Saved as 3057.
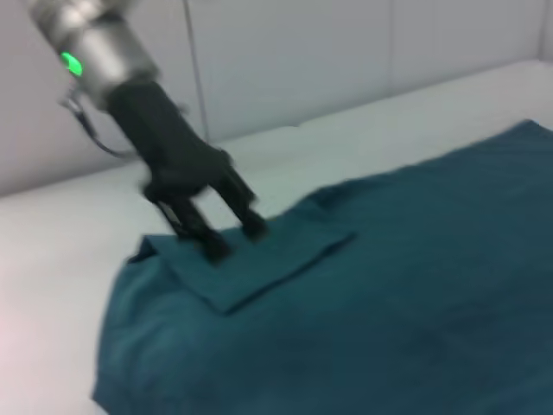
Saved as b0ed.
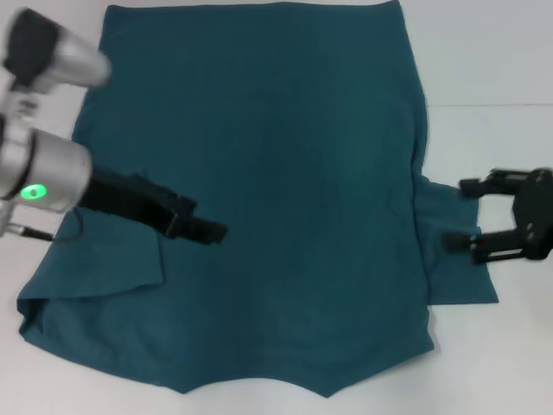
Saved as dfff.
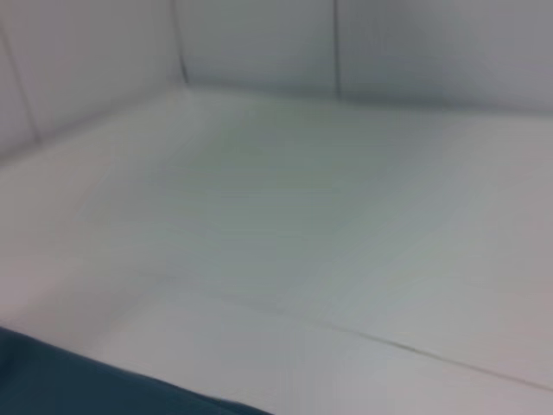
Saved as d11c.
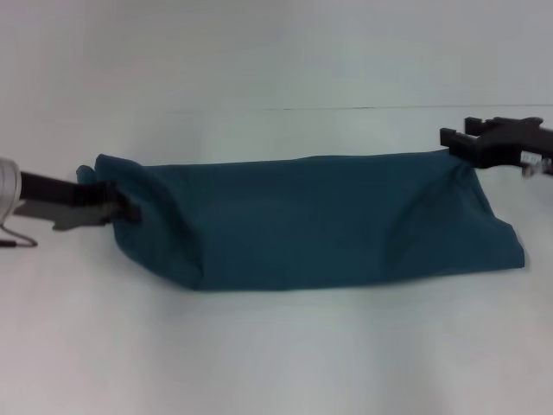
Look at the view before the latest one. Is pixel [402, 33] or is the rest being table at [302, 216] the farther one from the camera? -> pixel [402, 33]
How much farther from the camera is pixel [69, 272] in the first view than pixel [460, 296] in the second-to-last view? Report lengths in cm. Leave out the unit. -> 15.5
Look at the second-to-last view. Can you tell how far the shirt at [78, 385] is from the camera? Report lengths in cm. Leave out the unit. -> 38.8
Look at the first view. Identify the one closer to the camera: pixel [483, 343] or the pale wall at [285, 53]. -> pixel [483, 343]
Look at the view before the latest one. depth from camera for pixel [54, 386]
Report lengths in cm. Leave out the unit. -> 39.0
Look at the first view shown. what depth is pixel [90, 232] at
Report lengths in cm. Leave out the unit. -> 66.3
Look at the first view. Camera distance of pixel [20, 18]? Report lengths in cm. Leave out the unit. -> 68.6
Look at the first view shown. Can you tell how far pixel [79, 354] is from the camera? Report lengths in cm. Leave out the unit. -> 47.2
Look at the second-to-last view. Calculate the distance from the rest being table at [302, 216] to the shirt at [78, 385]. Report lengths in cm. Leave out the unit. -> 27.6
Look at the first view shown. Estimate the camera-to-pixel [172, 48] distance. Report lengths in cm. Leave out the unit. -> 78.1
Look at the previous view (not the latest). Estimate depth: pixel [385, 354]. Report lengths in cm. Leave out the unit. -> 38.4
